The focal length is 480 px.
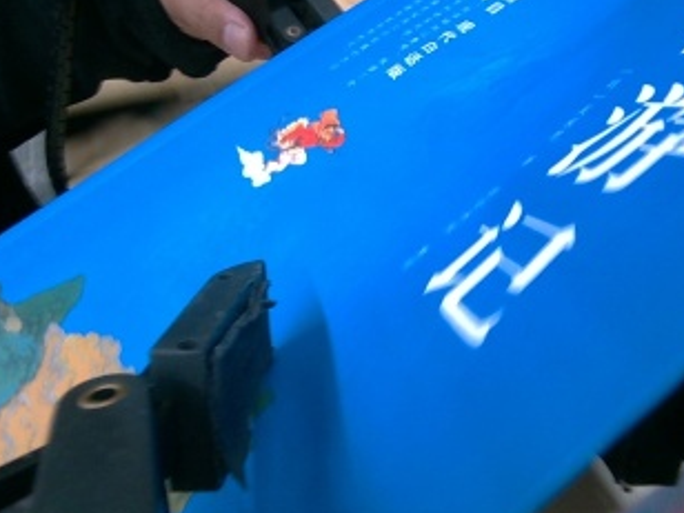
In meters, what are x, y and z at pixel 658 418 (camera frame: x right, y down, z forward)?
(0.049, 0.025, 0.071)

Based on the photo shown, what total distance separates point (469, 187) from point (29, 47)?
1.068 ft

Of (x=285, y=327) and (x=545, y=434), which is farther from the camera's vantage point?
(x=285, y=327)

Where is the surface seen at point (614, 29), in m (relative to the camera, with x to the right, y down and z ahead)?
(0.094, -0.079, 0.162)

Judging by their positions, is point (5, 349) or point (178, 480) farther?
point (5, 349)

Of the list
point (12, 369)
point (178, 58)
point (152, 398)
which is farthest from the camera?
point (178, 58)

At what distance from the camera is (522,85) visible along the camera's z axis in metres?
0.160

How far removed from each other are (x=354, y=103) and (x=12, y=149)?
353mm

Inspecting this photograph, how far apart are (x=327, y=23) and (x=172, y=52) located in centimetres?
11.3

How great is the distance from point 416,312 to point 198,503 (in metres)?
0.055

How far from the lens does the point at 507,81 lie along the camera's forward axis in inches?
6.41

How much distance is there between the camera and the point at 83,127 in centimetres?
38.7

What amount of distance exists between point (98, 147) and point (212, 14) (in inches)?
7.59

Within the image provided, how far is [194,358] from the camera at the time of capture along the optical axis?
71mm

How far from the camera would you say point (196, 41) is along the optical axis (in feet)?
0.857

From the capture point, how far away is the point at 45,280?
167mm

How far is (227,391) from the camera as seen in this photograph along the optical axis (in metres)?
0.077

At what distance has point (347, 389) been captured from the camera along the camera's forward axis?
0.093m

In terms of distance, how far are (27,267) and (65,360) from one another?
0.053 metres

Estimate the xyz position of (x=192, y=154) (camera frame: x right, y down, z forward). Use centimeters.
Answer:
(-5.6, -3.8, 18.5)

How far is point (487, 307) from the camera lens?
0.092m

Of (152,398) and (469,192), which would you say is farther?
(469,192)

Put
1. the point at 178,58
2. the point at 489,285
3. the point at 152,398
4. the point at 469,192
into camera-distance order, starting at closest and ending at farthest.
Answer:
the point at 152,398 → the point at 489,285 → the point at 469,192 → the point at 178,58
